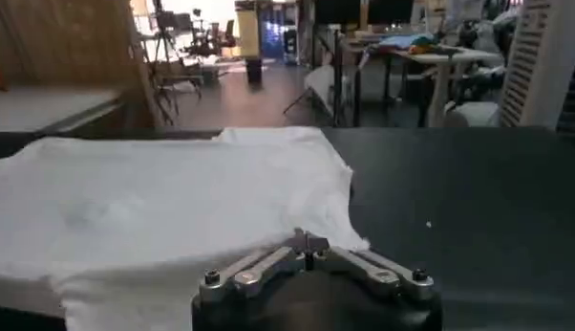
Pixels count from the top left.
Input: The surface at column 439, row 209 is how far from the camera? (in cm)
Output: 37.7 cm
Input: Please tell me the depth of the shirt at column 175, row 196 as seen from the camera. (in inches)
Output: 16.1 in
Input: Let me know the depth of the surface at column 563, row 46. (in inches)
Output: 36.5 in
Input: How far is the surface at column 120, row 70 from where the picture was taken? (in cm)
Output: 125.2 cm
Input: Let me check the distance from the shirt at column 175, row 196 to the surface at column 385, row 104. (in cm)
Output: 361.9 cm
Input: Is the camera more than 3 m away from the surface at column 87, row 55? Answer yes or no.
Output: No
